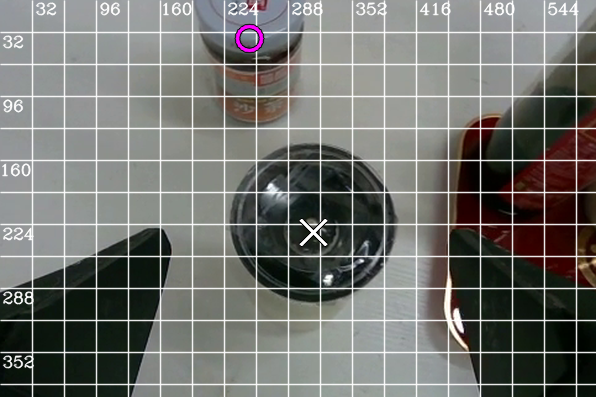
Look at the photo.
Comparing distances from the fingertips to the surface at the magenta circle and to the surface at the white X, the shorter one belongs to the surface at the white X.
